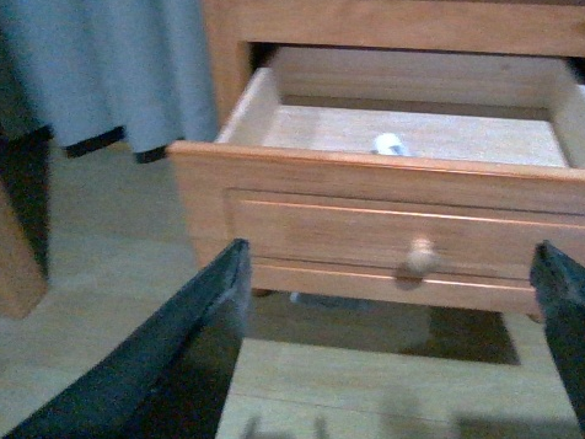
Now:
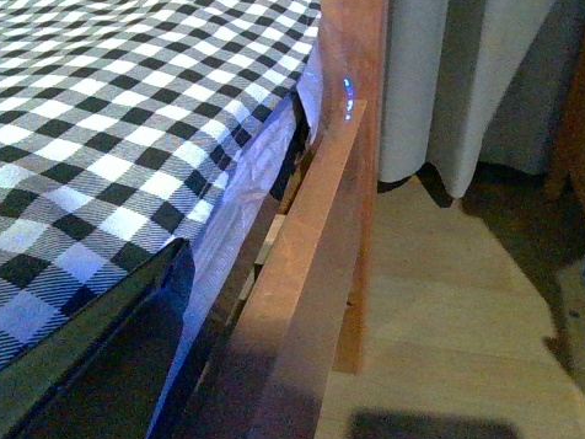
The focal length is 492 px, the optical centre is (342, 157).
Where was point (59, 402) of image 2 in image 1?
on the gripper
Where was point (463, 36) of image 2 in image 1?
hidden
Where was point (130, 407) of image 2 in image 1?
on the gripper
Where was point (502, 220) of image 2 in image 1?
hidden
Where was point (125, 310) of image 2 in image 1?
on the gripper
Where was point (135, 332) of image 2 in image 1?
on the gripper
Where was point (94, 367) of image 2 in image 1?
on the gripper
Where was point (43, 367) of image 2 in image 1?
on the gripper
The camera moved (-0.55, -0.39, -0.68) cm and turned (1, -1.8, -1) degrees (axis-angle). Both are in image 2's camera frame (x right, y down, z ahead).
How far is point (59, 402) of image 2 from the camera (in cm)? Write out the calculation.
Same point in image 1: it moves with the camera, so can't triangulate
Estimated depth ≈ 6.3 cm
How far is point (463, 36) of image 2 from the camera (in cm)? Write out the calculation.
Same point in image 1: hidden, so can't triangulate
Estimated depth ≈ 84.4 cm
